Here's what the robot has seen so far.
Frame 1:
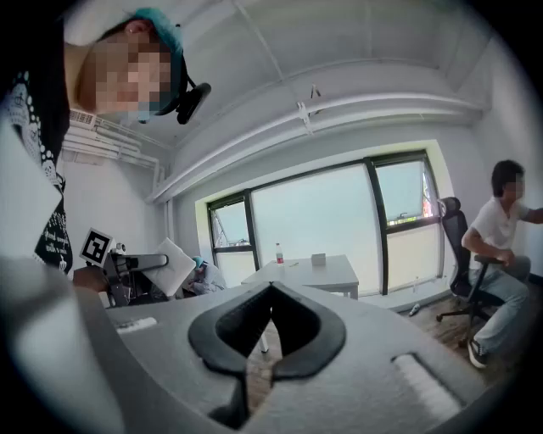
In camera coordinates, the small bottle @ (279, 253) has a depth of 3.8 ft.
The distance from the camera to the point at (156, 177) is 6.1 ft.
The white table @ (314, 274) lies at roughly 2.7 ft from the camera.
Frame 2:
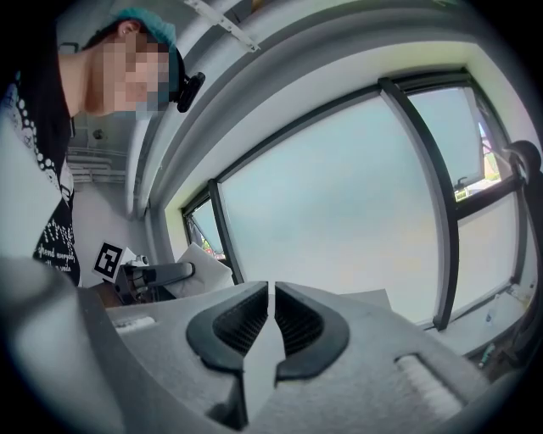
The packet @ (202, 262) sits 0.7 ft from the camera.
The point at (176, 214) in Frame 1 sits 7.3 ft from the camera.
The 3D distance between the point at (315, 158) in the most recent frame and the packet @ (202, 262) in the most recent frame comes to 2.8 ft.
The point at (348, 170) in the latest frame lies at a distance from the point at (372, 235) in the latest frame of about 1.4 ft.
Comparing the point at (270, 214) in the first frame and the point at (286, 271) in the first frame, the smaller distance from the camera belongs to the point at (286, 271) in the first frame.
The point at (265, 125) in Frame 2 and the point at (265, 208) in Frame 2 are 2.0 ft apart.
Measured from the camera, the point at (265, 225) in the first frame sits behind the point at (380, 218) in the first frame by 2.1 ft.
